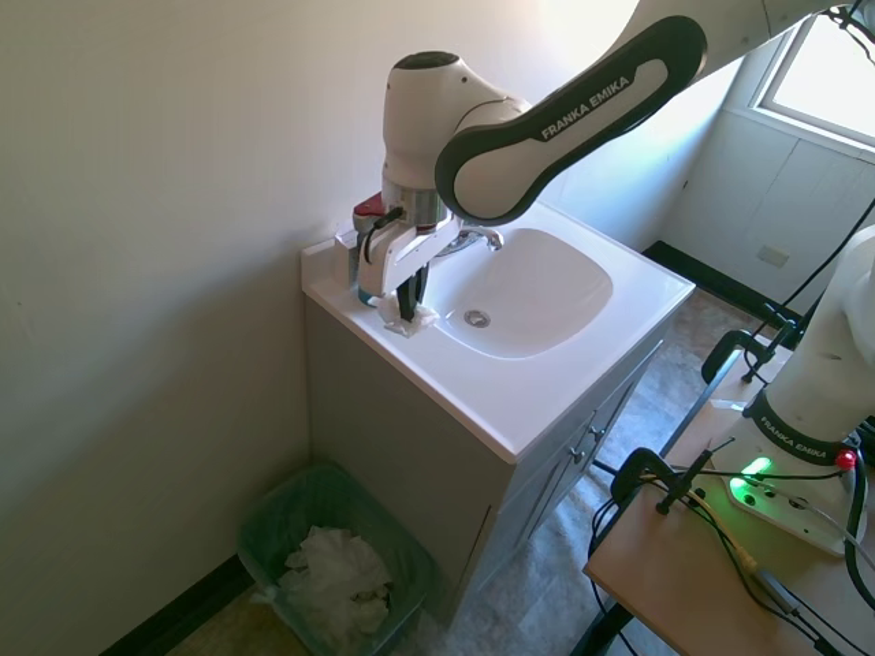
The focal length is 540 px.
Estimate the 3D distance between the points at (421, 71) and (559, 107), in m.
0.157
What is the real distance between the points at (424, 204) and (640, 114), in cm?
25.2
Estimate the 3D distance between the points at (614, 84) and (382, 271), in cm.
31.1
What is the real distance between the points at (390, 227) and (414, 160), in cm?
8.3
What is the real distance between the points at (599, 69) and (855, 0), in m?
0.225
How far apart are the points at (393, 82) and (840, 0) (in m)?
0.403
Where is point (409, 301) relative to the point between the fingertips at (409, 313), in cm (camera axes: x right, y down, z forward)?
0.2, -1.6, -3.5
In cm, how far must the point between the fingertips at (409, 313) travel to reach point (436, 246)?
11.4
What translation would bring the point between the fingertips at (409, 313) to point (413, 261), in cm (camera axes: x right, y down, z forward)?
1.0, -6.4, -9.9
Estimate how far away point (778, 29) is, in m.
0.470
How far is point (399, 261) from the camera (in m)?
0.657
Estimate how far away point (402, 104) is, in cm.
56.2
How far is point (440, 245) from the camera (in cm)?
73.9
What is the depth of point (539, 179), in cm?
50.5
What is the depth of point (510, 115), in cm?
54.7
